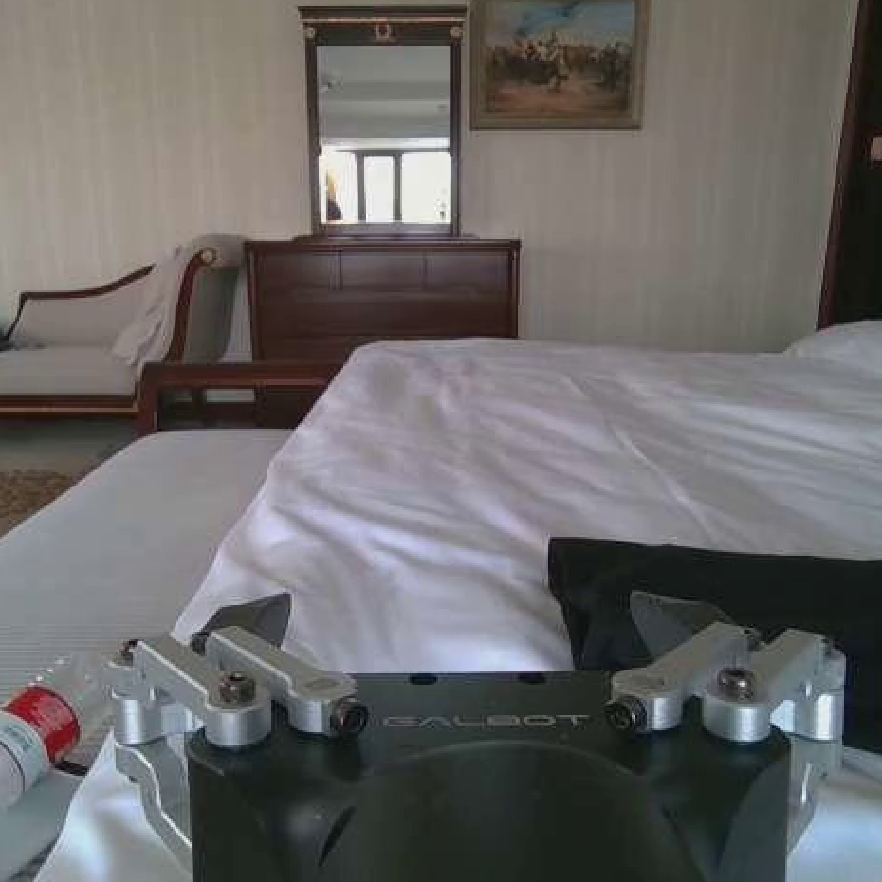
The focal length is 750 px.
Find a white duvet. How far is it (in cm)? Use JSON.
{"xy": [404, 516], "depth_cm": 65.8}
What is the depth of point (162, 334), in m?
2.965
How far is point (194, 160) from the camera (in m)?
3.490
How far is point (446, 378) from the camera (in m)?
1.315
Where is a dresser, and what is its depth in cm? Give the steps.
Position in the image: (329, 294)
Endpoints: (249, 298), (516, 298)
Apparent span = 516 − 249 = 267 px
True span ≈ 114.2 cm
Depth = focal length × true span / apparent span = 750 × 114.2 / 267 = 320.8 cm
